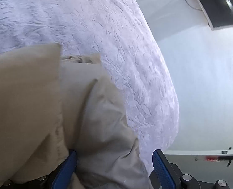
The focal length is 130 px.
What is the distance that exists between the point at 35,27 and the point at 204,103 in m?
1.38

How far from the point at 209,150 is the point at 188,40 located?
3.982 ft

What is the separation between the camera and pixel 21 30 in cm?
17.1

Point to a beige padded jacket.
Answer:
(9, 110)

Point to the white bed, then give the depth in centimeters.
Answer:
(93, 26), 29.9 centimeters

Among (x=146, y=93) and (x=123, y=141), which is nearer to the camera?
(x=123, y=141)

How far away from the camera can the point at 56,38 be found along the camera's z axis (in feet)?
0.74

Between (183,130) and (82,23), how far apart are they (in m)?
1.43

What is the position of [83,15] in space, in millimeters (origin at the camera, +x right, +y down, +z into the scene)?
(-81, -206, 283)

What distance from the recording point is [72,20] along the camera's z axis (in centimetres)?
25.9

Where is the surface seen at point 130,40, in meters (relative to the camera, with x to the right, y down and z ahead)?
(0.044, -0.178, 0.395)

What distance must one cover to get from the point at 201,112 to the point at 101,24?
1.26 metres

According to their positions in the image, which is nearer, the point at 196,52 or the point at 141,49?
the point at 141,49

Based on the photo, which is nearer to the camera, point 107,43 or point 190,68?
point 107,43

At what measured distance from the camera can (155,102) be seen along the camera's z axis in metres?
0.44

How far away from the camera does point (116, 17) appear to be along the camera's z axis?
373 millimetres

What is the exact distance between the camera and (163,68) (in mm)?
528

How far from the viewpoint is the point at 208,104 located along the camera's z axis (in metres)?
1.06

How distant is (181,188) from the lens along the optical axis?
0.198 ft
